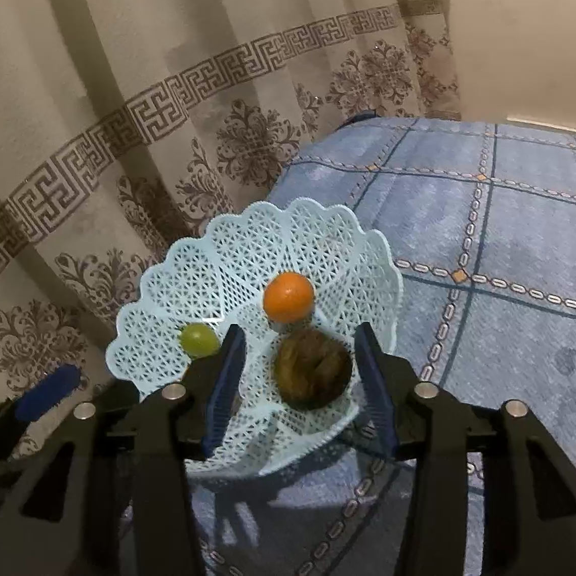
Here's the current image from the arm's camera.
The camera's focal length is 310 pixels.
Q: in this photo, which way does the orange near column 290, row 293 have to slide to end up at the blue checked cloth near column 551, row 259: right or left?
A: right
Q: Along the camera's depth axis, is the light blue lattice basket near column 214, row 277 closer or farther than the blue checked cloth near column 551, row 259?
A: farther
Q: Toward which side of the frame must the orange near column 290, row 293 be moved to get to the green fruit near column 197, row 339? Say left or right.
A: left
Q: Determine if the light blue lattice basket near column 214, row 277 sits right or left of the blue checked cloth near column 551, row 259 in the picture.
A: left
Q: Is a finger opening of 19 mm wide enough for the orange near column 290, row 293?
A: No
